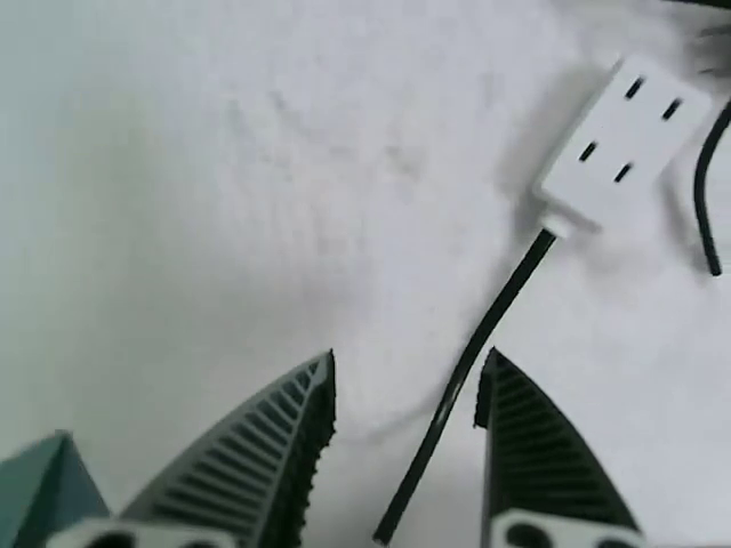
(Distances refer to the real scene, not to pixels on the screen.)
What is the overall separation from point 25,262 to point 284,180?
0.468ft

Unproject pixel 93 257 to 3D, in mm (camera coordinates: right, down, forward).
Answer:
(-131, -8, 247)

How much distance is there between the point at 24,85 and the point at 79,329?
0.121 metres

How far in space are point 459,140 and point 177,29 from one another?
136 millimetres

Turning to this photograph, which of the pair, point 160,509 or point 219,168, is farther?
point 219,168

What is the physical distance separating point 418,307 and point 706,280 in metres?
0.103

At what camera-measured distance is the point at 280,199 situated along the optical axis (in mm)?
225

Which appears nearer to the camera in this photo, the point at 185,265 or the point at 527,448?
the point at 527,448

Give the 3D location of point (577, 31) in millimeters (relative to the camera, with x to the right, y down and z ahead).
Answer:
(75, -87, 185)

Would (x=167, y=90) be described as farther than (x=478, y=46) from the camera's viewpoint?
Yes

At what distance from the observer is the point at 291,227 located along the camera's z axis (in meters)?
0.225

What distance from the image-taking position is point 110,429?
0.835ft

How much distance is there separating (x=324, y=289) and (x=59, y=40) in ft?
0.568

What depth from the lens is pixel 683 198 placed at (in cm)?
18.1

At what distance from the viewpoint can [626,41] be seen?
18.1 centimetres

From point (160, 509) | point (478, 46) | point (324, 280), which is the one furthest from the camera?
point (324, 280)

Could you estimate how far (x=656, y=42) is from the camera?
7.02 inches

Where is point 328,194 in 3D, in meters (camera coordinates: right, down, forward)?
(-0.017, -0.034, 0.219)

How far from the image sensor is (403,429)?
21.8cm

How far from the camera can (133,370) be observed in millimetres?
250

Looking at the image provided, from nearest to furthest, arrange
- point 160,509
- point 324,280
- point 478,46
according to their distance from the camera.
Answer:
point 160,509 → point 478,46 → point 324,280

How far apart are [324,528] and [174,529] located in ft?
0.556

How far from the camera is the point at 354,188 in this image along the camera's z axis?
0.216 metres
